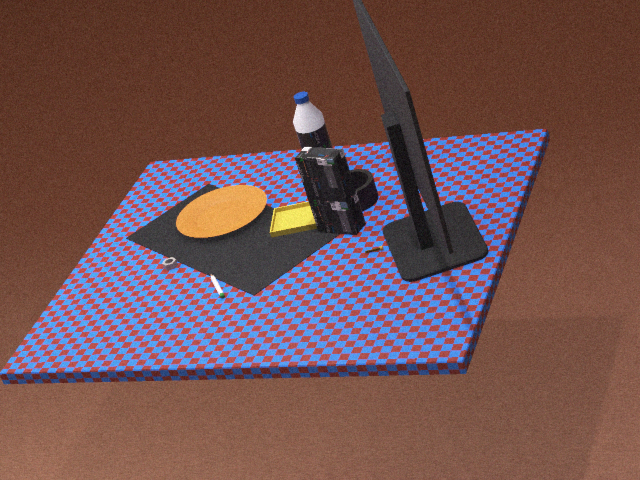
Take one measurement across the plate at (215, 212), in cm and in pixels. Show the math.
Real size ≈ 19.6 cm
Edge pixels: (177, 228), (264, 193)
Apparent size = √((264 - 177)² + (228 - 193)²) = 94 px
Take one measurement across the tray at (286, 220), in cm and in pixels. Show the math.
Real size ≈ 8.7 cm
Edge pixels: (271, 223), (312, 215)
Apparent size = √((312 - 271)² + (223 - 215)²) = 42 px
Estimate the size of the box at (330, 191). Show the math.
Real size ≈ 18.2 cm
Edge pixels: (317, 148), (343, 233)
Apparent size = √((343 - 317)² + (233 - 148)²) = 89 px
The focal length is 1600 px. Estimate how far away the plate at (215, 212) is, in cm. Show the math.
Depth = focal length × real size / apparent size = 1600 × 19.6 / 94 = 333.6 cm
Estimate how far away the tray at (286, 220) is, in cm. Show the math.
Depth = focal length × real size / apparent size = 1600 × 8.7 / 42 = 331.4 cm
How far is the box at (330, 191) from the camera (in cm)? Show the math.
Depth = focal length × real size / apparent size = 1600 × 18.2 / 89 = 327.2 cm
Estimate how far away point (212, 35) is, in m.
5.81
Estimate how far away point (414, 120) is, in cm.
262.2
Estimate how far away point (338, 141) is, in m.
4.85
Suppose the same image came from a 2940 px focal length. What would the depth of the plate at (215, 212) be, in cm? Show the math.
Depth = focal length × real size / apparent size = 2940 × 19.6 / 94 = 613.0 cm
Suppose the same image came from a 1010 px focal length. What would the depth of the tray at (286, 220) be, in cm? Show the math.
Depth = focal length × real size / apparent size = 1010 × 8.7 / 42 = 209.2 cm
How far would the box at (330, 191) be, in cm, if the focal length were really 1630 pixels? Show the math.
Depth = focal length × real size / apparent size = 1630 × 18.2 / 89 = 333.3 cm
